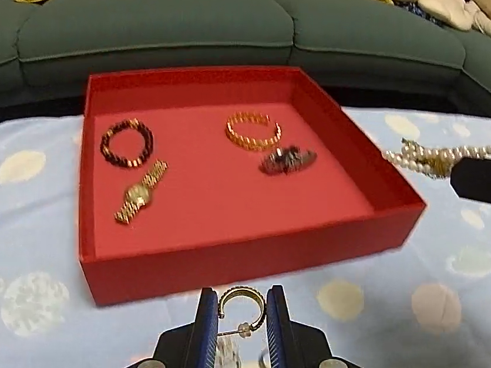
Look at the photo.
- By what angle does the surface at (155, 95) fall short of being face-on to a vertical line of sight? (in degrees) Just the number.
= 86
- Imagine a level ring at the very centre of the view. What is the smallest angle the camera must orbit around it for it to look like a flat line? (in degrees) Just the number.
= 40
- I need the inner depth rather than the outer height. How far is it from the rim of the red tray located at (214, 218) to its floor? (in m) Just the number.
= 0.05
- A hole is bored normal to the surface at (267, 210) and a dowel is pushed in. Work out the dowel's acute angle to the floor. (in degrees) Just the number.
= 89
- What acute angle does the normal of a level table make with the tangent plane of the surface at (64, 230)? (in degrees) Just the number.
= 90
